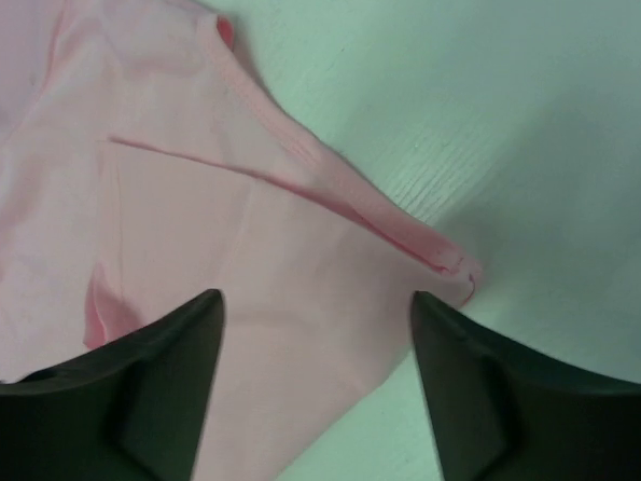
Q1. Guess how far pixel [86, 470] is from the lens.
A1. About 2.5 in.

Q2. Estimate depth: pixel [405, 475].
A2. About 8.3 in.

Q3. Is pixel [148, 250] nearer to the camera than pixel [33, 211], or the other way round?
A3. Pixel [148, 250].

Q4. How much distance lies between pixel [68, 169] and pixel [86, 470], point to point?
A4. About 11.6 in.

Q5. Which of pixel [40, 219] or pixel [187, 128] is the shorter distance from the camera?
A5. Pixel [187, 128].

